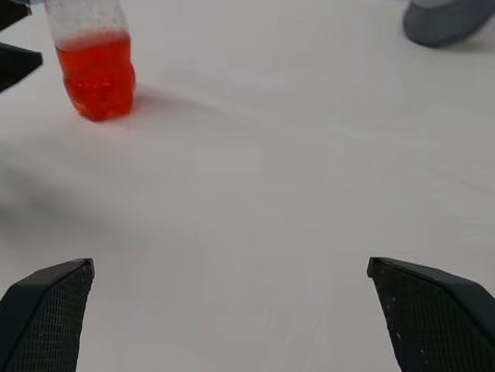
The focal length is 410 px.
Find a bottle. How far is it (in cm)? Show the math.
Position in the image: (85, 14)
Edges: (58, 55), (129, 37)
Apparent size = √((129 - 58)² + (55 - 37)²) = 73 px
Real size ≈ 6.0 cm
Distance from the camera = focal length · real size / apparent size = 410 · 6.0 / 73 = 33.7 cm
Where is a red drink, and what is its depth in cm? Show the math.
Position in the image: (99, 75)
Edges: (90, 32), (110, 118)
Apparent size = √((110 - 90)² + (118 - 32)²) = 88 px
Real size ≈ 7.4 cm
Distance from the camera = focal length · real size / apparent size = 410 · 7.4 / 88 = 34.5 cm
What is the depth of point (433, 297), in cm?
7.6
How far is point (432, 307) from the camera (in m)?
0.08
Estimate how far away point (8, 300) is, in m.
0.07
